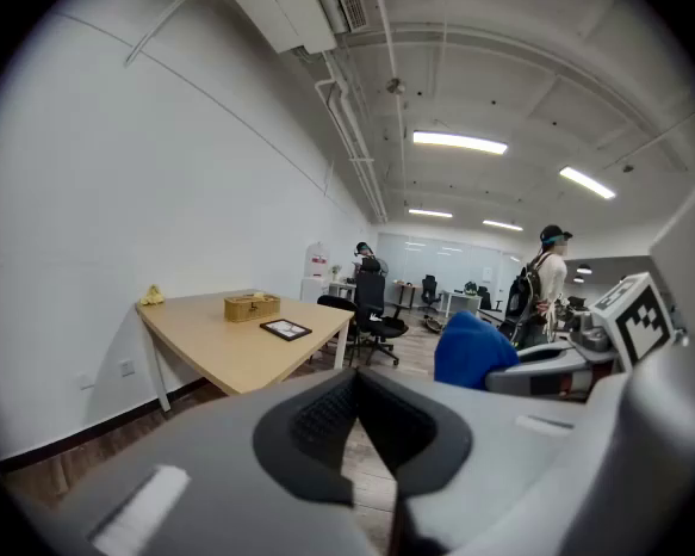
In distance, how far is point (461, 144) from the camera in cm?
168.7

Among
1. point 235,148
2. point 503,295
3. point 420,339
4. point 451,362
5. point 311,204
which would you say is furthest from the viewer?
point 503,295

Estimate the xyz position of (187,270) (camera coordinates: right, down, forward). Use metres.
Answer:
(-1.063, -0.060, 0.966)

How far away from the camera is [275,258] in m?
1.853

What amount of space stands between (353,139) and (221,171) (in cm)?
193.1

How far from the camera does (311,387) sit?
81 mm

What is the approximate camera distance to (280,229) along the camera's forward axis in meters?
1.852

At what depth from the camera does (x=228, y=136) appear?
1.012 m

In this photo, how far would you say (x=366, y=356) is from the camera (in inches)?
82.75

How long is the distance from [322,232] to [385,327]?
1728 mm

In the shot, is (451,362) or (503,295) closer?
(451,362)

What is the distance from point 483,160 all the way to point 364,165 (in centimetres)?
258.2

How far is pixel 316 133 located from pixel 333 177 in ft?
2.640

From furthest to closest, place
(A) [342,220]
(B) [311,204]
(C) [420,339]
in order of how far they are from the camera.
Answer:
(A) [342,220], (C) [420,339], (B) [311,204]

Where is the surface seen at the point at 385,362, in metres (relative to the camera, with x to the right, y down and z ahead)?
(0.464, 1.022, 2.028)

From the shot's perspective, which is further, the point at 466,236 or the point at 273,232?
the point at 466,236

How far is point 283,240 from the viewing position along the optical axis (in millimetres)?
1916

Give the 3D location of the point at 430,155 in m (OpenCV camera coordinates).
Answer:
(1.782, -2.642, 3.248)

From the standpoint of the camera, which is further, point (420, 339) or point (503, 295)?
point (503, 295)

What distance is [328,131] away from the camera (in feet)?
7.819

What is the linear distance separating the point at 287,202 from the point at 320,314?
141.4 cm

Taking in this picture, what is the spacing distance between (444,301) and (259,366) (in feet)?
17.956

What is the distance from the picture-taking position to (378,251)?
214.16 inches
